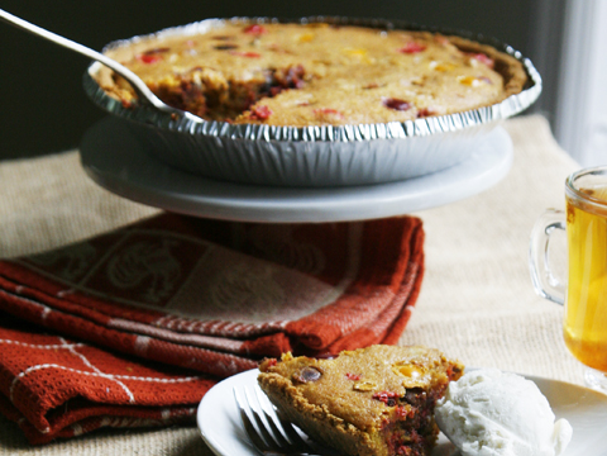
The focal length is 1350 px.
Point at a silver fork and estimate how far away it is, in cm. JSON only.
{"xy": [302, 449], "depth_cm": 57.2}
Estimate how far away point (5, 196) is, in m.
0.900
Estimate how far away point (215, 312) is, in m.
0.711
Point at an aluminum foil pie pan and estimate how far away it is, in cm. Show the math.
Pixel: (315, 142)
Edges: (103, 108), (539, 93)
Apparent size = sqrt((539 - 103)^2 + (108 - 93)^2) = 436 px
True size ≈ 22.2 cm
Depth = focal length * true size / apparent size = 1350 * 22.2 / 436 = 68.7 cm
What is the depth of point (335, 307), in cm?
72.0
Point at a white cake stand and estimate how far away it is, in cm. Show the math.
Pixel: (269, 200)
Edges: (87, 174), (497, 181)
Apparent size = sqrt((497 - 87)^2 + (181 - 174)^2) = 410 px
True size ≈ 21.2 cm
Depth = focal length * true size / apparent size = 1350 * 21.2 / 410 = 69.8 cm
